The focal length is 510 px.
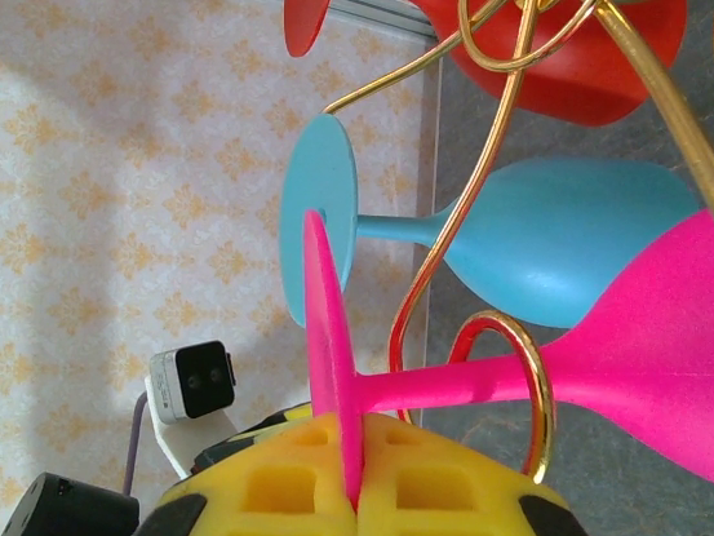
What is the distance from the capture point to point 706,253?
0.101 meters

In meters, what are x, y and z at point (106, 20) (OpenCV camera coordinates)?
(-0.319, -0.316, 0.628)

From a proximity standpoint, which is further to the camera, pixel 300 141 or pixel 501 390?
pixel 300 141

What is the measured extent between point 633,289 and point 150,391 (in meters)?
0.270

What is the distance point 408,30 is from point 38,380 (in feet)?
2.360

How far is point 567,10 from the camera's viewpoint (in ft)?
0.679

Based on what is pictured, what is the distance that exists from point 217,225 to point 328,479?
2.146 feet

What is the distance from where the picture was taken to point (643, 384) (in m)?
0.099

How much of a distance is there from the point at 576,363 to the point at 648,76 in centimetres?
5.7

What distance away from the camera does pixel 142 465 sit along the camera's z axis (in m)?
0.649

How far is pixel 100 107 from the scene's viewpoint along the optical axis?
62.9 centimetres

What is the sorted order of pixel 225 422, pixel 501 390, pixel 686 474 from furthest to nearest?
pixel 686 474, pixel 225 422, pixel 501 390

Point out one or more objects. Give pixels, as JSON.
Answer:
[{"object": "pink glass", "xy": [666, 345]}, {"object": "rack", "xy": [511, 332]}]

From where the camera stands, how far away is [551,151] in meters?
0.534

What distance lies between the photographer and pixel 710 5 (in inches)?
15.22

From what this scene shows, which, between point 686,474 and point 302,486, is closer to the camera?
point 302,486

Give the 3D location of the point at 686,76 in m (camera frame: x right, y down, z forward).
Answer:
(0.270, -0.157, 0.402)

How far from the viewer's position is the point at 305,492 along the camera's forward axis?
7.4 cm
